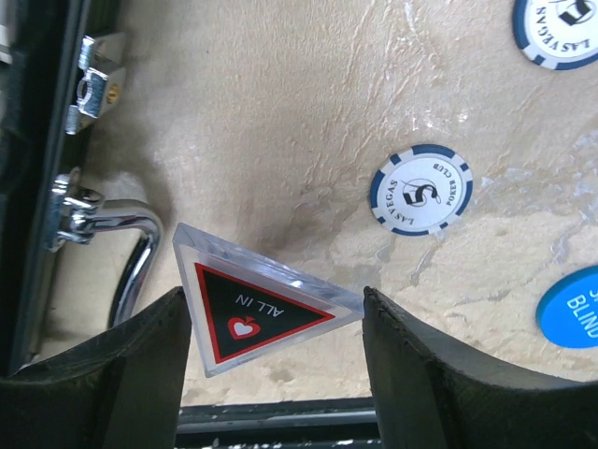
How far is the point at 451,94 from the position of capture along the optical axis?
0.14 m

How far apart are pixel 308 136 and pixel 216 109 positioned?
1.39 inches

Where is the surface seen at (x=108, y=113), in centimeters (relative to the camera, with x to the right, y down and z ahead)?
(-7.0, -4.1, 14.6)

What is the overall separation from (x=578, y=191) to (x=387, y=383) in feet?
0.39

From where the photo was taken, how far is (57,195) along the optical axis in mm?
125

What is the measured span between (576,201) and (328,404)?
0.17 metres

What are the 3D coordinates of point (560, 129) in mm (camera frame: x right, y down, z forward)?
(96, -35, 153)

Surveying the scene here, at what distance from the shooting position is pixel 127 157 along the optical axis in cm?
15.6

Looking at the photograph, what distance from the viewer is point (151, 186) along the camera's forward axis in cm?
16.3

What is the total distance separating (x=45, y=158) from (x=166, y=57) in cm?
5.2

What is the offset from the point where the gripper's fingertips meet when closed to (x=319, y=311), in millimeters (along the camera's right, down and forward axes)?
(14, 2, -6)

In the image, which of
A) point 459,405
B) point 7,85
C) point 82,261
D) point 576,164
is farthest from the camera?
point 82,261

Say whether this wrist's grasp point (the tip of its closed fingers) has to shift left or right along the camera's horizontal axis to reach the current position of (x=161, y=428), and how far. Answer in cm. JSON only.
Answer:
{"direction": "left", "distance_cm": 2.9}

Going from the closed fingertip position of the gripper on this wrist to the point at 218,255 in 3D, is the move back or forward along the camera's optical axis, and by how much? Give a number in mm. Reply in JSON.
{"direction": "back", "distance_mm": 18}

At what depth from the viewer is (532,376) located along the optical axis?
0.07 metres

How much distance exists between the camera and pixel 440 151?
0.504 ft

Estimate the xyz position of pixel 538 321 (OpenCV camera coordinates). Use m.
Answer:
(0.118, 0.048, 0.202)

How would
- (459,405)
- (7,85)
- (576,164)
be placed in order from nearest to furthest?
(459,405), (7,85), (576,164)

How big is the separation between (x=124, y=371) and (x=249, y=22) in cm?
11.0

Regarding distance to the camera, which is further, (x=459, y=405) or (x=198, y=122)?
(x=198, y=122)

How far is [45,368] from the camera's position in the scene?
0.235 feet

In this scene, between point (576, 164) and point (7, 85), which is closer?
point (7, 85)

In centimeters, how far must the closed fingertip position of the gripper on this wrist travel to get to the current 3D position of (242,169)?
5.3

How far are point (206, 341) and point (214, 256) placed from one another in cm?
4.1

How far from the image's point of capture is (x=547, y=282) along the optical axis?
192 mm

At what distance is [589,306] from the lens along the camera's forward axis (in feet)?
0.63
